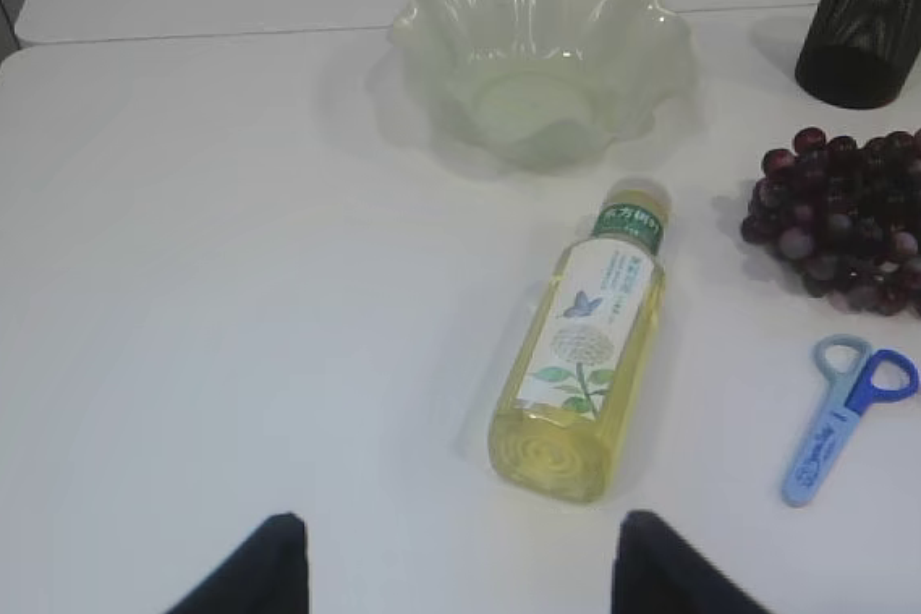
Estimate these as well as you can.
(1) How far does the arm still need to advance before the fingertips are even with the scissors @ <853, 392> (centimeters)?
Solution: 29.3
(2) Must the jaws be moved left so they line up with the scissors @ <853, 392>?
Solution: no
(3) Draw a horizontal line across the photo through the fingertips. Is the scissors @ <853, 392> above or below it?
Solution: above
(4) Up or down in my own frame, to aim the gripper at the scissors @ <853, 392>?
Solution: down
